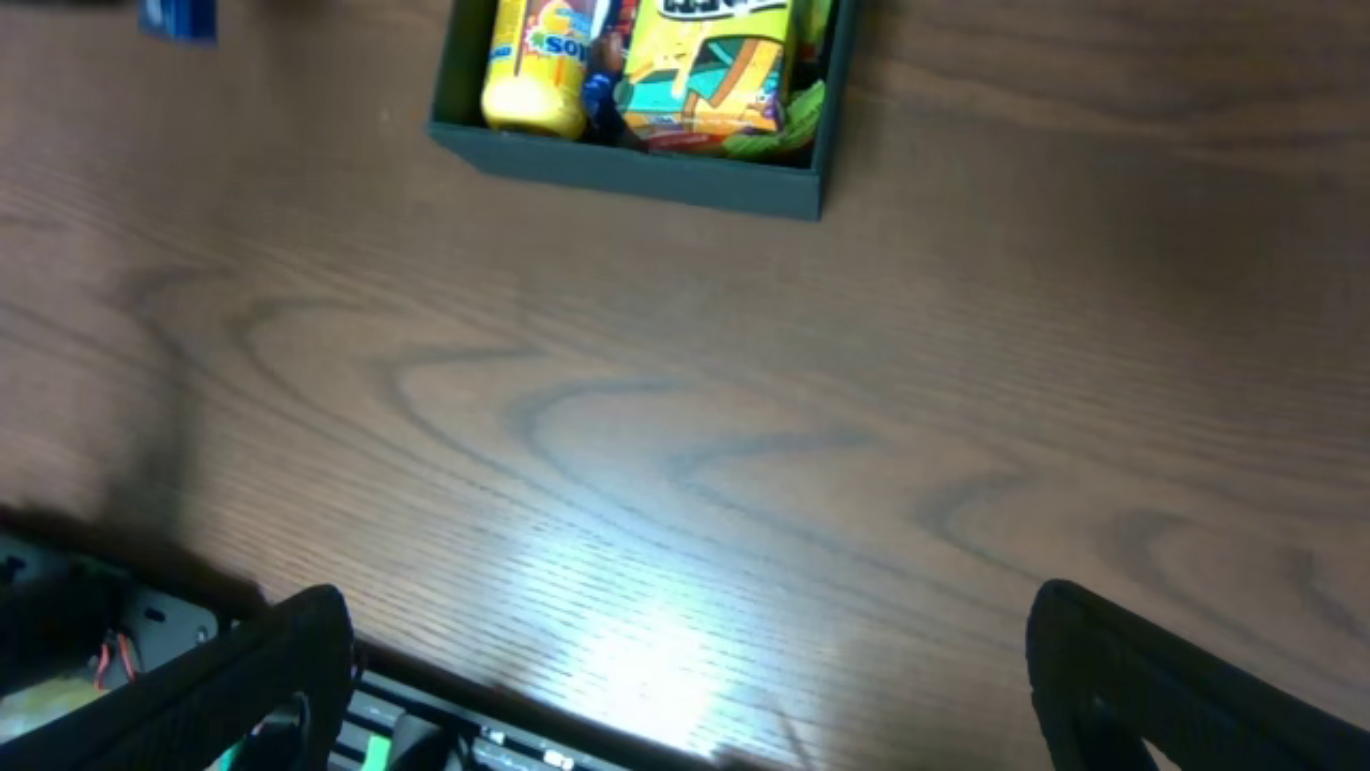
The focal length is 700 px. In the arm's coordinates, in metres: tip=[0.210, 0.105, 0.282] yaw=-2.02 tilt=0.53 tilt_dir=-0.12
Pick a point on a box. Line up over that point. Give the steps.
Box: pixel (739, 185)
Going straight down, the gripper lands at: (779, 481)
Gap right in the picture ≈ -0.017 m
Gap up in the picture ≈ 0.150 m
Picture right, in the arm's axes = (cos(yaw), sin(yaw)) = (cos(-2.02), sin(-2.02)) = (-0.434, -0.901)
Picture up, in the arm's axes = (-sin(yaw), cos(yaw)) = (0.901, -0.434)
Move = gap right × picture right + gap up × picture up = -0.017 × (-0.434, -0.901) + 0.150 × (0.901, -0.434) = (0.143, -0.050) m
Goal = tip + move = (0.210, 0.105) + (0.143, -0.050) = (0.353, 0.055) m
Length of the move = √(0.143² + (-0.050)²) = 0.151 m
Lined up before moving (within 0.02 m)? 0.151 ≥ 0.02, so no
